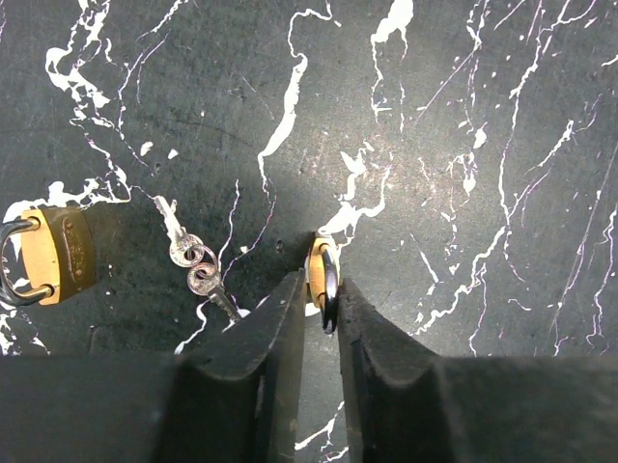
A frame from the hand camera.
[request] How far are the gripper fingertips from the key located at (186, 253)? Tell me briefly.
[reply] The gap is 7.4 centimeters.
[request] Compute the distance along the gripper's forward axis from the finger tips to the padlock located at (55, 238). Tell me briefly.
[reply] Approx. 1.8 centimeters.
[request] To grab the padlock located at (55, 238), do I steer left or right? Tell me briefly.
[reply] Looks like left.
